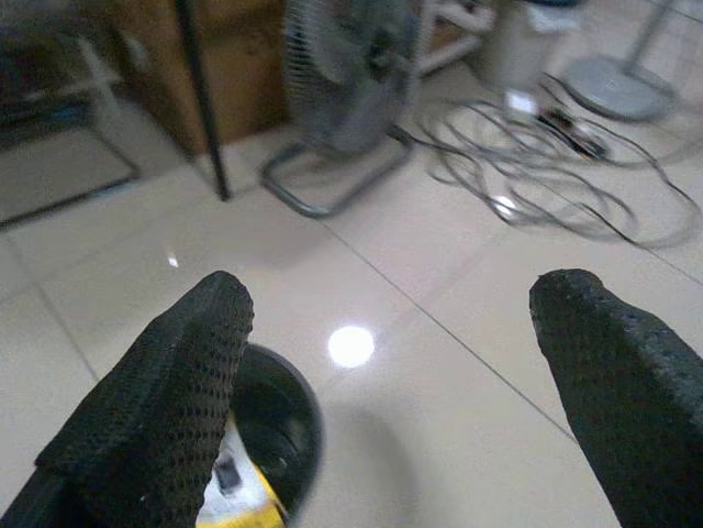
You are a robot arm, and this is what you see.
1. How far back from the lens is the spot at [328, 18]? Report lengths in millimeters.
777 mm
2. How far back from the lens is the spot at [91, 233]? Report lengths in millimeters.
932 mm
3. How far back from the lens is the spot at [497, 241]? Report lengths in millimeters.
1014 mm
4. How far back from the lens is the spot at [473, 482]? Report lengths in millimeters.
716 mm
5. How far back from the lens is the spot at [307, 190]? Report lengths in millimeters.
1059 mm
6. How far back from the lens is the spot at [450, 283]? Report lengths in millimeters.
939 mm
